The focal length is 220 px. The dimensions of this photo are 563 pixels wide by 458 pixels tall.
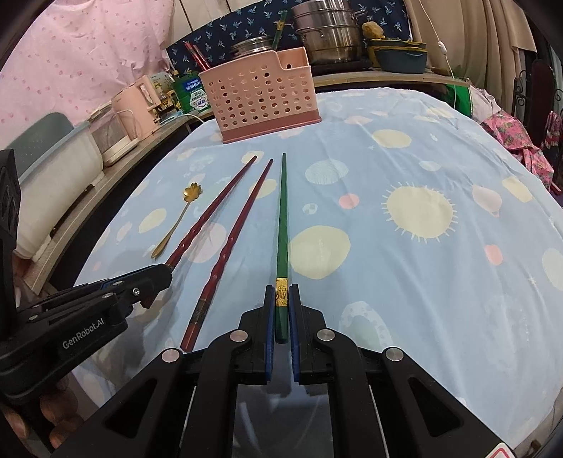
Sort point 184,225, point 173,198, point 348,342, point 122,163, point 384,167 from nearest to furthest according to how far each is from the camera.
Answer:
point 348,342 < point 384,167 < point 184,225 < point 173,198 < point 122,163

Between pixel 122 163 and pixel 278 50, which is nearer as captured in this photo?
pixel 122 163

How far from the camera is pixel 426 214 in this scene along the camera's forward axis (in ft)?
0.496

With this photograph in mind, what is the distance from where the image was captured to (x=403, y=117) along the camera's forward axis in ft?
0.985

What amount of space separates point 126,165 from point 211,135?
0.775 ft

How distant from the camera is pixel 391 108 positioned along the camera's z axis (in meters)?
0.342

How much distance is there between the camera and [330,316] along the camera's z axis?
121mm

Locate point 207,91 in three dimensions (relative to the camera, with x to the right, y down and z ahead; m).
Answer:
(-0.127, -0.239, 0.316)

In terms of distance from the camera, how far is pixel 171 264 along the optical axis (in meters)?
0.171

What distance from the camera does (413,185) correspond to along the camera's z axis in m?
0.178

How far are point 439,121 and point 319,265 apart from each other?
339 mm

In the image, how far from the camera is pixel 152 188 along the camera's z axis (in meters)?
0.343

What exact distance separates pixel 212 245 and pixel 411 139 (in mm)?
270

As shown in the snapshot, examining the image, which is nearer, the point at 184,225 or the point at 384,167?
the point at 384,167

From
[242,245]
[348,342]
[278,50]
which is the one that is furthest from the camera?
[278,50]

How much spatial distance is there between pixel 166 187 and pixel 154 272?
9.02 inches

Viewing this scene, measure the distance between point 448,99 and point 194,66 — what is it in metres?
1.416

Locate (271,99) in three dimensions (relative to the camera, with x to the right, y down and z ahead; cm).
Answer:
(-1.7, -21.6, 32.5)

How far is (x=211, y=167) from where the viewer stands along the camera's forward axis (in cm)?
31.9

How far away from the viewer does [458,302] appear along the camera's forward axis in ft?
0.320

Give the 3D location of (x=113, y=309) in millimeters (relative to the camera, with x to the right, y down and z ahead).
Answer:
(-84, 39, 81)

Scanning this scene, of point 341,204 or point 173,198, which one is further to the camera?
point 173,198

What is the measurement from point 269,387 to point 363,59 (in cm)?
107.7
